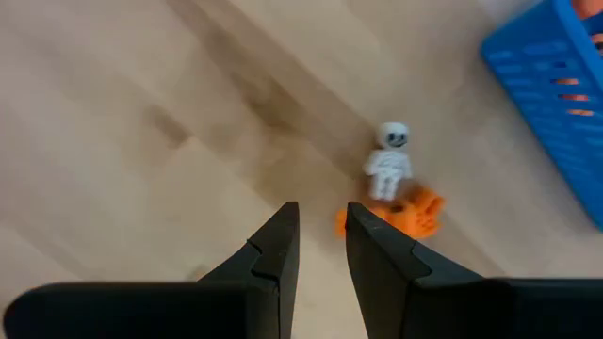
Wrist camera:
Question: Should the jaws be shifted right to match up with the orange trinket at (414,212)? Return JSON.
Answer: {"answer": true}

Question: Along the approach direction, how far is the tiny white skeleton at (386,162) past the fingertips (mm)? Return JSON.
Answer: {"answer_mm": 32}

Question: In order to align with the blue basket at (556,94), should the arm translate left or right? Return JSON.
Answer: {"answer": "right"}

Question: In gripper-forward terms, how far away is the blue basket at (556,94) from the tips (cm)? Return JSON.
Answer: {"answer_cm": 2.0}

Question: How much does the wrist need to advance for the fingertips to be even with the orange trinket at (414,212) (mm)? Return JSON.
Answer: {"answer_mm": 24}

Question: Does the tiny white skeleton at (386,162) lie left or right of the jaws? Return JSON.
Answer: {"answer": "right"}

